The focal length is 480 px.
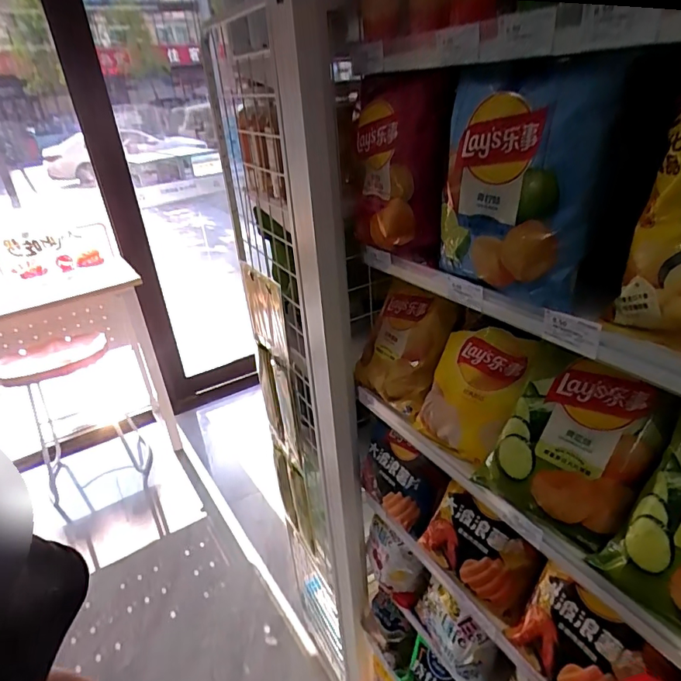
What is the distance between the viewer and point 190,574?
5.853 feet

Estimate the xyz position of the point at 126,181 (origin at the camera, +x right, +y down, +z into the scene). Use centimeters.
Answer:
(-108.7, -80.8, 245.2)

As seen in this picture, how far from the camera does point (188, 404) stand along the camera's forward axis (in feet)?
8.935

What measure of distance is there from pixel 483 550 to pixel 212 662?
1327 mm

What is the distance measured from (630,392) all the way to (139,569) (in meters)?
1.883

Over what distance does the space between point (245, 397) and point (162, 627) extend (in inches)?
46.88

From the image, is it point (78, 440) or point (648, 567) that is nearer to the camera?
point (648, 567)

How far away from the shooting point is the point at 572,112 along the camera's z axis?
1.178 feet

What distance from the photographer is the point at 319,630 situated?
4.822 feet

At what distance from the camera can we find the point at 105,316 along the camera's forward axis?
86.79 inches

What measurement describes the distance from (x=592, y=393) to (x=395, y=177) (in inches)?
11.93

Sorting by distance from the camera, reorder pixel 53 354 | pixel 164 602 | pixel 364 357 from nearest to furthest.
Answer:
1. pixel 364 357
2. pixel 164 602
3. pixel 53 354

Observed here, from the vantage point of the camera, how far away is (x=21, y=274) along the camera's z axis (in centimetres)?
208.6

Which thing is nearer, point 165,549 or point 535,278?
point 535,278

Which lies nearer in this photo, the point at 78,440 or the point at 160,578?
the point at 160,578

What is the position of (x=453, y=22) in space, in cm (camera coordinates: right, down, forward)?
(9.5, -26.8, 40.7)

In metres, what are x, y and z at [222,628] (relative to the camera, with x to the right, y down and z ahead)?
(-0.397, 0.967, 1.623)

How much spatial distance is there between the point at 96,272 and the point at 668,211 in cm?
239.9

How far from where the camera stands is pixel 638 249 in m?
0.365

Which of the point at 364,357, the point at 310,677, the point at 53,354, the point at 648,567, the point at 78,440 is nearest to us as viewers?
the point at 648,567

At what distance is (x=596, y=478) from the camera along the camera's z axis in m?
0.457

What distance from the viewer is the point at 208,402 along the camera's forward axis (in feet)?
8.750

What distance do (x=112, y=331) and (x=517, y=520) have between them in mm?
2160
